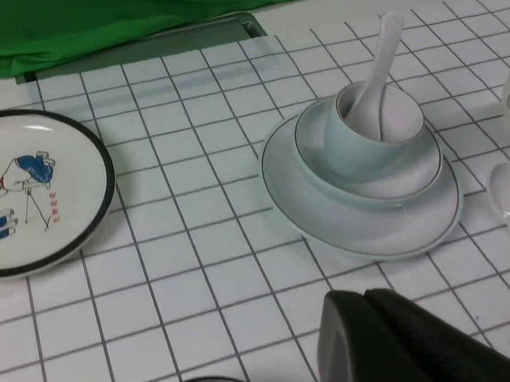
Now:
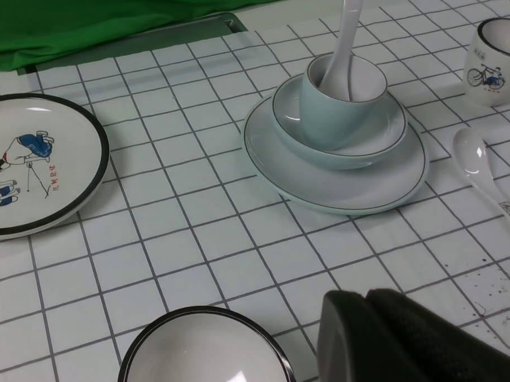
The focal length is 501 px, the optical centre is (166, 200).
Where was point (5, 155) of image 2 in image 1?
[2, 180]
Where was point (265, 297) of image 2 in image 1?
[282, 353]
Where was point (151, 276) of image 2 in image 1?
[158, 324]
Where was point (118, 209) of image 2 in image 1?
[123, 244]
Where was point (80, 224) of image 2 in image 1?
[82, 261]
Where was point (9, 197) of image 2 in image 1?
[5, 230]
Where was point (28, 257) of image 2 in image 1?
[26, 299]
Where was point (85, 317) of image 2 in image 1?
[87, 370]
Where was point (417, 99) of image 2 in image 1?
[450, 121]
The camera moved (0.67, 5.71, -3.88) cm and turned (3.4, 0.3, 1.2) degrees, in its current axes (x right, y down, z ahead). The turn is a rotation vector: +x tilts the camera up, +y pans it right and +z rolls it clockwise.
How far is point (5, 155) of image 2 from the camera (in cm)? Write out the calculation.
Same point in image 1: (2, 180)
Lens distortion: small
Without the rotation = (2, 180) rotated by (-3.4, -0.3, -1.2) degrees = (-1, 213)
Disparity in y = 213 - 155 = 58 px
Pixels from centre = 213 - 200 = 13 px
Depth = (focal length · move down - pixels from centre · move ahead) / disparity = (501 · 5.71 - 13 · (-3.88)) / 58 = (2860.71 - (-50.44)) / 58 = 2911.15 / 58 = 50.2 cm
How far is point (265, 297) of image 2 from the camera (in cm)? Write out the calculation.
Same point in image 1: (282, 353)
Lens distortion: small
Without the rotation = (282, 353) rotated by (-3.4, -0.3, -1.2) degrees = (285, 383)
Disparity in y = 383 - 297 = 86 px
Pixels from centre = 383 - 200 = 183 px
Depth = (focal length · move down - pixels from centre · move ahead) / disparity = (501 · 5.71 - 183 · (-3.88)) / 86 = (2860.71 - (-710.04)) / 86 = 3570.75 / 86 = 41.5 cm
